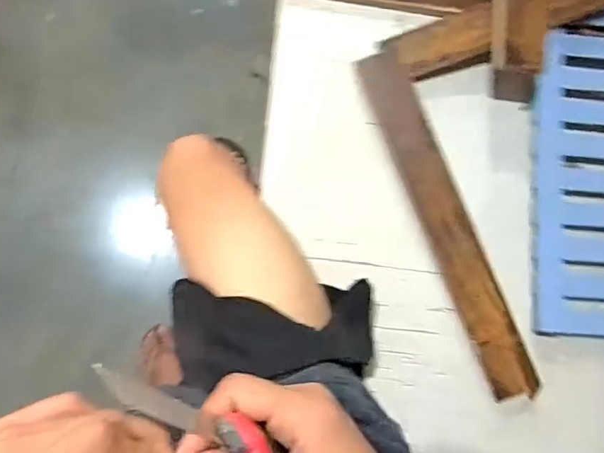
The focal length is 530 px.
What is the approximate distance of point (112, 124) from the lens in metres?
1.463

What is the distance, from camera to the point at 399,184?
2.214 ft

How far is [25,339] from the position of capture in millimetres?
1460

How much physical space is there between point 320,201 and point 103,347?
1072 mm

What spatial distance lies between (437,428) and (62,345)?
1.174m

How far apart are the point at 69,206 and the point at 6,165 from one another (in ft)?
0.652

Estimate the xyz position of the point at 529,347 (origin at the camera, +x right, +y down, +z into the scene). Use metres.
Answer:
(0.285, 0.151, 0.667)

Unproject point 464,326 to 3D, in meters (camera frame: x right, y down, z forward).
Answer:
(0.205, 0.126, 0.669)

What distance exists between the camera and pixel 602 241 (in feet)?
2.364

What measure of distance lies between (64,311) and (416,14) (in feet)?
4.124

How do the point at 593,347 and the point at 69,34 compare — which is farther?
the point at 69,34

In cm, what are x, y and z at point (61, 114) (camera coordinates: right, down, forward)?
(-67.1, -31.4, 146.1)

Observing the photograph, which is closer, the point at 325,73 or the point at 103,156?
the point at 325,73

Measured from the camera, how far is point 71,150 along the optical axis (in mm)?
1475

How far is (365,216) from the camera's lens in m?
0.676

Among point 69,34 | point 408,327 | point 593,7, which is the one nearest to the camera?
point 408,327

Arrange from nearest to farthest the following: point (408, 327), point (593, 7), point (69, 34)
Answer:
point (408, 327) < point (593, 7) < point (69, 34)

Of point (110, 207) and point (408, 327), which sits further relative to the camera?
point (110, 207)

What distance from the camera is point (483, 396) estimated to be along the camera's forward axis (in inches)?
26.37

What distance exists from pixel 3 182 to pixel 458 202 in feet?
4.217

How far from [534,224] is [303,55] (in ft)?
1.240

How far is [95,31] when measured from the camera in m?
1.424

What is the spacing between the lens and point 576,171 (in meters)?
0.727
